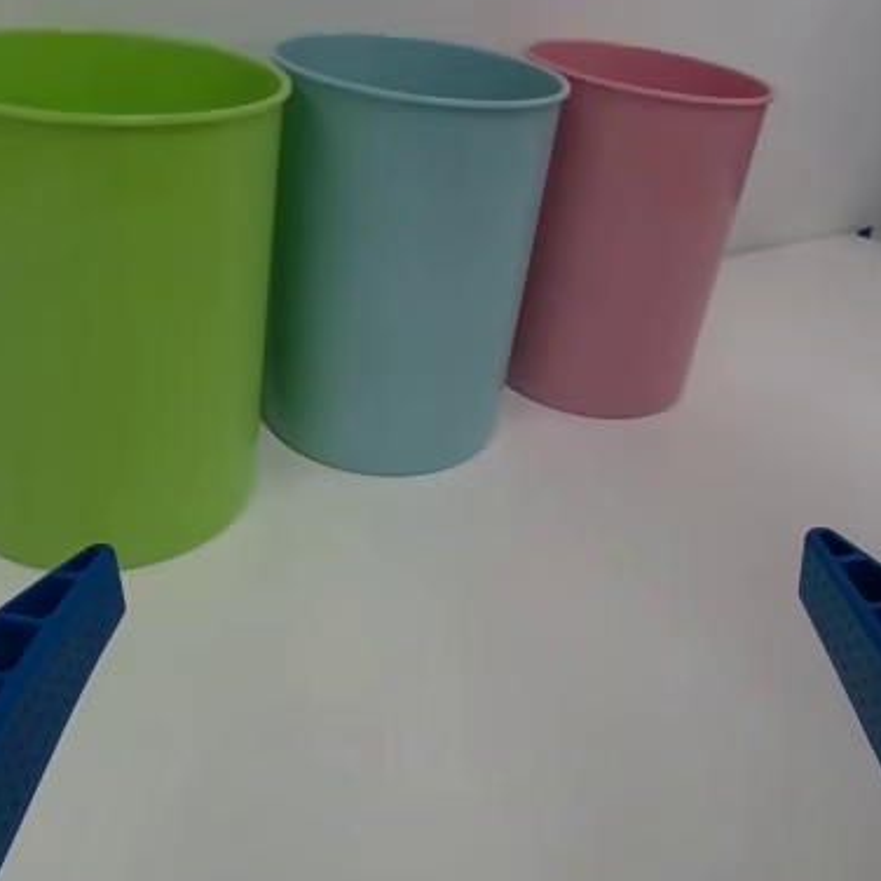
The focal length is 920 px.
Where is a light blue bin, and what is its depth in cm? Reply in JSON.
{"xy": [404, 219], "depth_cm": 46.0}
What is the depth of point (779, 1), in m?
0.823
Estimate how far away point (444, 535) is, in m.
0.492
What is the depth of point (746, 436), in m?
0.627
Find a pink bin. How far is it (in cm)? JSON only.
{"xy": [643, 193], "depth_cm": 55.7}
